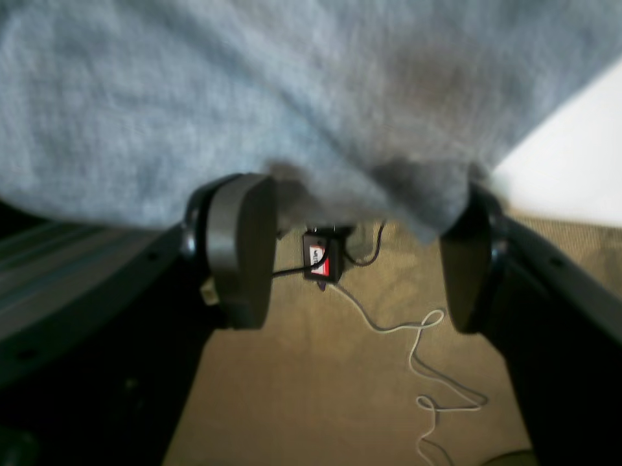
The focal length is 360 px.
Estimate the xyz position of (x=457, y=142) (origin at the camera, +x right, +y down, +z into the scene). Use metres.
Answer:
(0.046, -0.028, 0.107)

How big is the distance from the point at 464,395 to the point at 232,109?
43.68 inches

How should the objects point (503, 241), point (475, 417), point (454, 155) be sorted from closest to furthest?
point (503, 241)
point (454, 155)
point (475, 417)

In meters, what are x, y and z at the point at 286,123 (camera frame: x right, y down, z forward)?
(-0.008, -0.036, 0.119)

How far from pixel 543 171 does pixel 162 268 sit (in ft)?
0.366

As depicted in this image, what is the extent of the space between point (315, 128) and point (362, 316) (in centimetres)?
92.6

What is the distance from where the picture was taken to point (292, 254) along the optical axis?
959 millimetres

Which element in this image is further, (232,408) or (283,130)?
(232,408)

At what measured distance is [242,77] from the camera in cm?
12.2

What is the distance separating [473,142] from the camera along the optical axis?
10.8cm

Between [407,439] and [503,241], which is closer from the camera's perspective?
[503,241]

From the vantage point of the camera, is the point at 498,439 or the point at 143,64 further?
the point at 498,439

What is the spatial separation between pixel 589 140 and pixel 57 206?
0.619 feet

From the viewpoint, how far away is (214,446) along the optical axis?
4.802ft

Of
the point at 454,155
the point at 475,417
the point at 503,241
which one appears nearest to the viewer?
the point at 503,241

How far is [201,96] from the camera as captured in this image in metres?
0.121

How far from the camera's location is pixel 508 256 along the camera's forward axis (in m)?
0.075

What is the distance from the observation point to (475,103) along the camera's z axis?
10.5cm

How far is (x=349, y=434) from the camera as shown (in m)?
1.192

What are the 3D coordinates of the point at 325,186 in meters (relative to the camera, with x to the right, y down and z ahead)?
(0.005, -0.015, 0.119)

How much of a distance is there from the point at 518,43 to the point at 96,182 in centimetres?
15.1

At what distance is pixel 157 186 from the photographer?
0.137 m

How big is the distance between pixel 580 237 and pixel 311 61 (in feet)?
2.793
